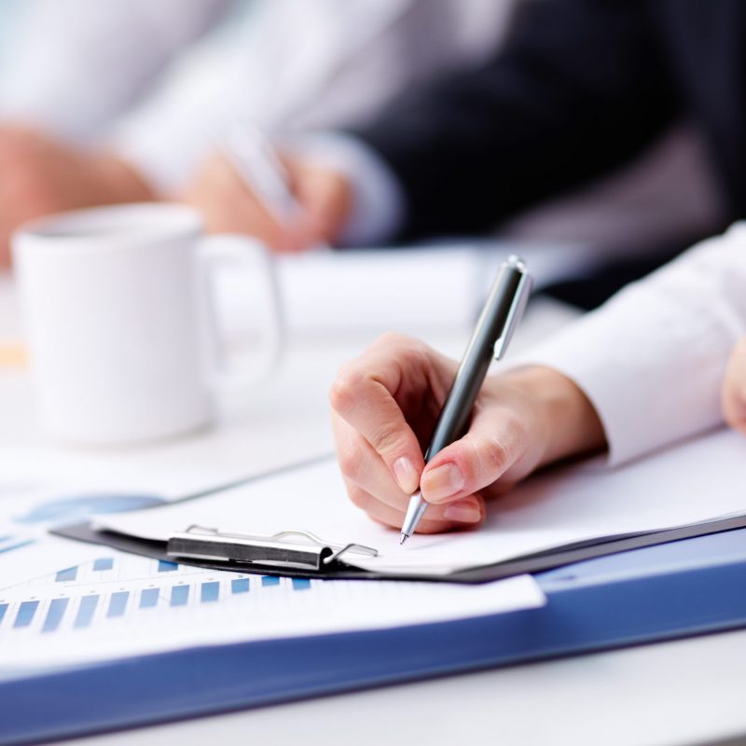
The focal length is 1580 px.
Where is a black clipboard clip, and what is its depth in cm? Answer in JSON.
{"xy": [263, 549], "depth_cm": 61.1}
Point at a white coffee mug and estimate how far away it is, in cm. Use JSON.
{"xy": [132, 321], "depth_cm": 80.9}
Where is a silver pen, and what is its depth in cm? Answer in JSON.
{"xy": [476, 366], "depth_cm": 64.7}
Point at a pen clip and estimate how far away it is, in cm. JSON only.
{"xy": [515, 305], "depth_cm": 65.6}
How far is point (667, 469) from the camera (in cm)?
70.4
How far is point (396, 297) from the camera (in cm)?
104.9
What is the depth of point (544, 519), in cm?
64.4
